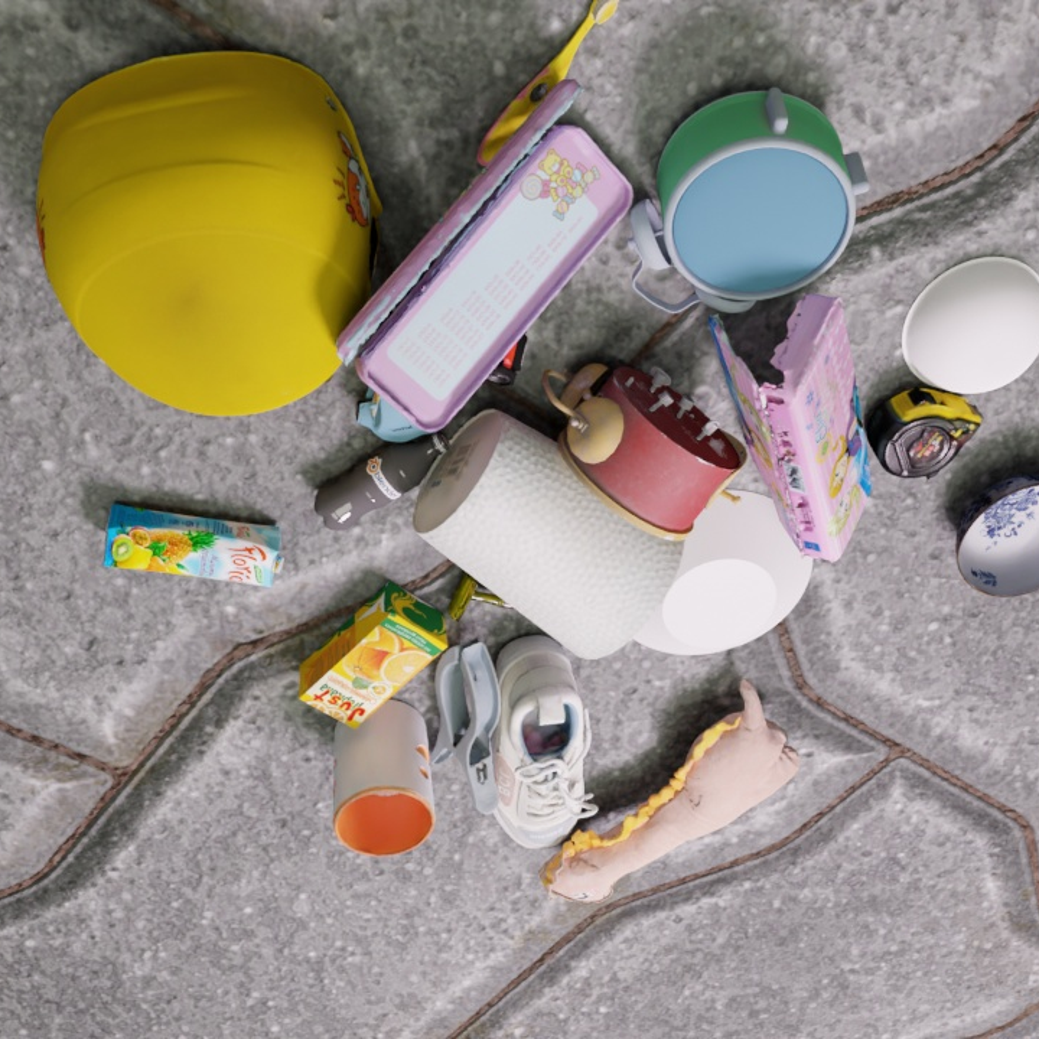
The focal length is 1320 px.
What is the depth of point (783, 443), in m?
0.905
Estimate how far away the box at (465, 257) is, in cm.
81.6
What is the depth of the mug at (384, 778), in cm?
110.9
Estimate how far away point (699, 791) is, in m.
1.157
